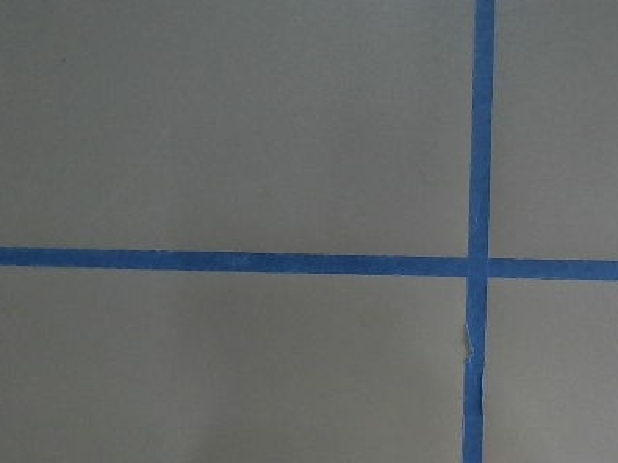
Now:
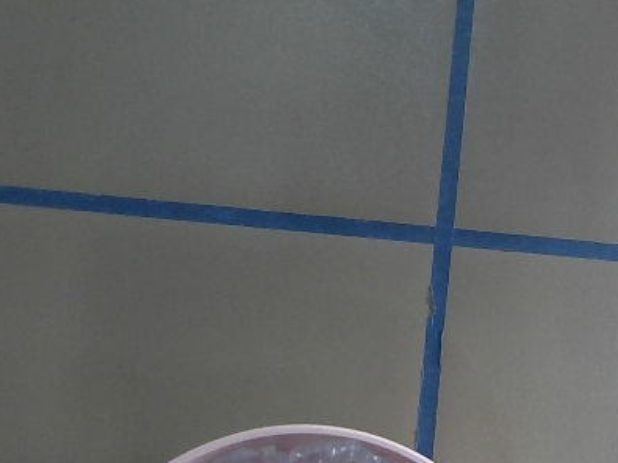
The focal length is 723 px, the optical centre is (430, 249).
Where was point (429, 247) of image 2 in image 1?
[462, 281]
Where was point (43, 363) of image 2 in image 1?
[68, 430]
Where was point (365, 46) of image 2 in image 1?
[375, 58]
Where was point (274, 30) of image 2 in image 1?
[274, 50]
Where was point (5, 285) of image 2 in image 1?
[24, 351]
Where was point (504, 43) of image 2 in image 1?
[533, 37]
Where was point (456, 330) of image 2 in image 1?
[498, 373]
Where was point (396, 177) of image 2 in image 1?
[420, 205]
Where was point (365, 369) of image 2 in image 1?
[400, 421]
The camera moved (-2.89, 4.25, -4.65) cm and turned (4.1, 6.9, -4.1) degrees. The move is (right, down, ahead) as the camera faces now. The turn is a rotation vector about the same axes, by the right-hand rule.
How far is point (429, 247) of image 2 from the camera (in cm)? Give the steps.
In image 1: (462, 281)
Lens distortion: small
Without the rotation = (462, 281) rotated by (-4.1, -6.9, 4.1) degrees = (371, 332)
Parallax in y = 332 - 247 = 85 px
Pixels from centre = 332 - 249 = 83 px
Depth = (focal length * move down - pixels from centre * move ahead) / parallax = (723 * 4.25 - 83 * (-4.65)) / 85 = (3072.75 - (-385.95)) / 85 = 3458.7 / 85 = 40.7 cm
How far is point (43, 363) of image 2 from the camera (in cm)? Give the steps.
In image 1: (68, 430)
Lens distortion: small
Without the rotation = (68, 430) rotated by (-4.1, -6.9, 4.1) degrees = (-73, 469)
Parallax in x = -73 - 43 = -116 px
Pixels from centre = -73 - 430 = -503 px
Depth = (focal length * move right - pixels from centre * move ahead) / parallax = (723 * (-2.89) - (-503) * (-4.65)) / (-116) = (-2089.47 - 2338.95) / (-116) = -4428.42 / (-116) = 38.2 cm
